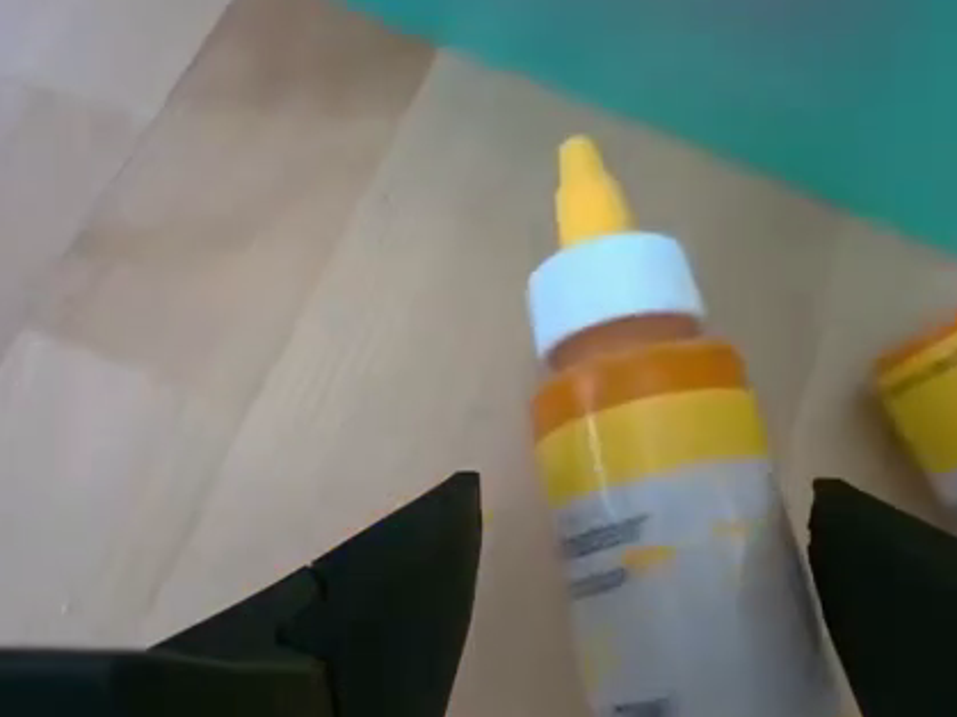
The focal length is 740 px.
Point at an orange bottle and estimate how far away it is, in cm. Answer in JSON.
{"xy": [700, 649], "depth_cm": 8.8}
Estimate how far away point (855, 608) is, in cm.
9.1
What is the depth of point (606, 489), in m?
0.094
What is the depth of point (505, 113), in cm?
15.6
